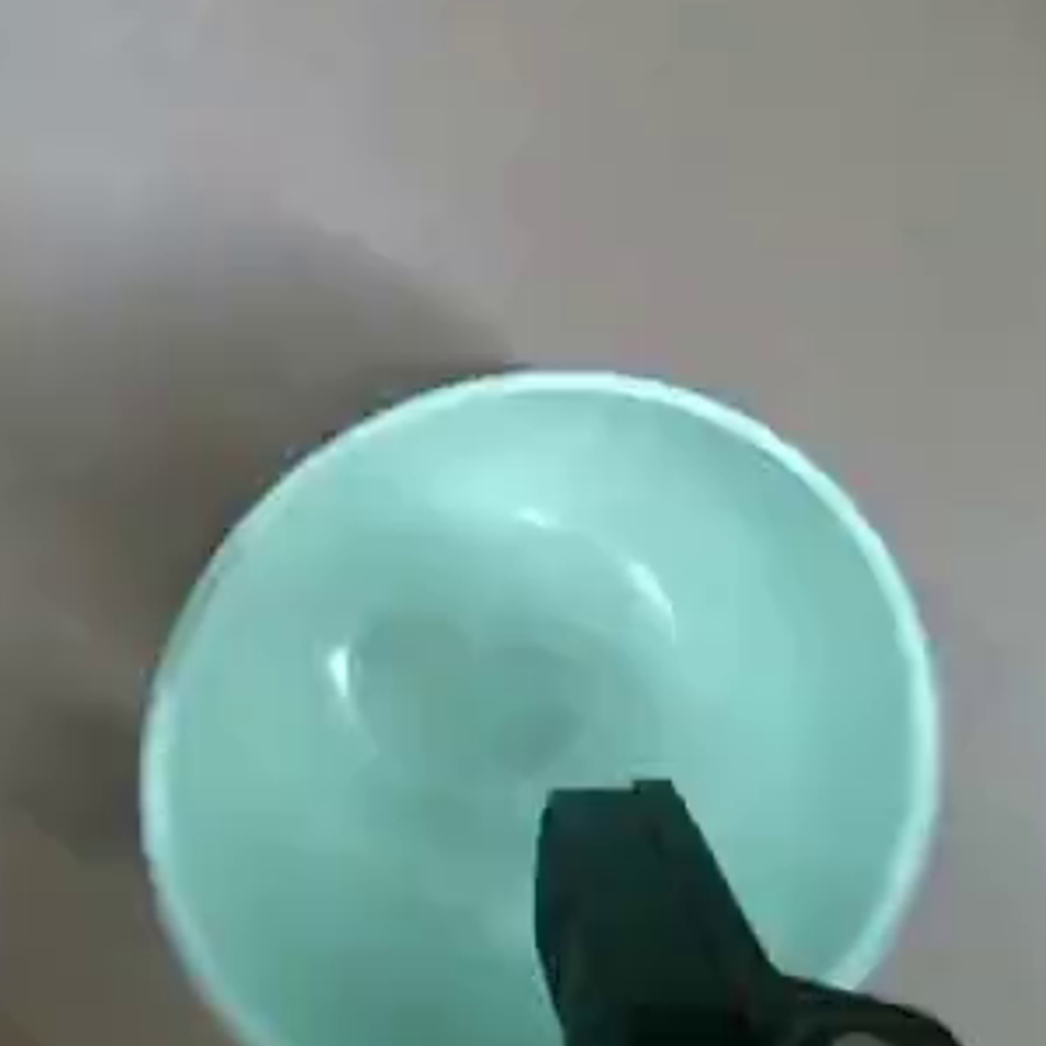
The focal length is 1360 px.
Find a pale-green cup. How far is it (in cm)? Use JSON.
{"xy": [533, 582], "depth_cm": 25.2}
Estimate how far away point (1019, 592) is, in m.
0.269
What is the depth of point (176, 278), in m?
0.247
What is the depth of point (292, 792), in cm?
23.8
